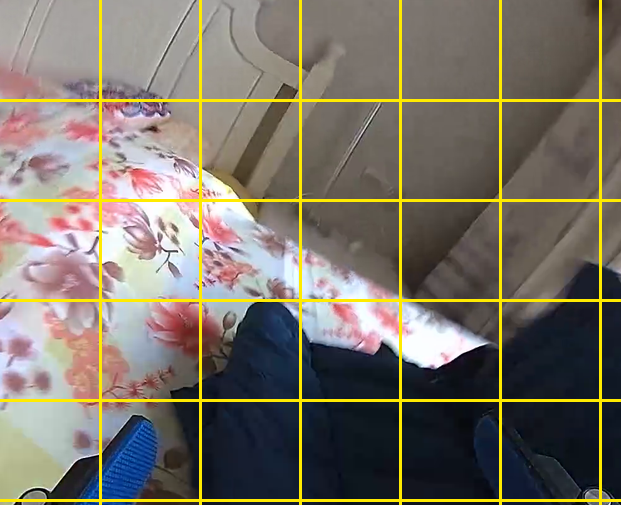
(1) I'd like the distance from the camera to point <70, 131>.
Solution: 40.1 cm
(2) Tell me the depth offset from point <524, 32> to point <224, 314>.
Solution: -67.2 cm
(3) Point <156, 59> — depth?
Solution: 107.1 cm
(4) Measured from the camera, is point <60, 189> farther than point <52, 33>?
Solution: no
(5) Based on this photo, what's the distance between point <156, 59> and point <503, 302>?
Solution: 129.3 cm
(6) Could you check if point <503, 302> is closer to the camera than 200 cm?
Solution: yes
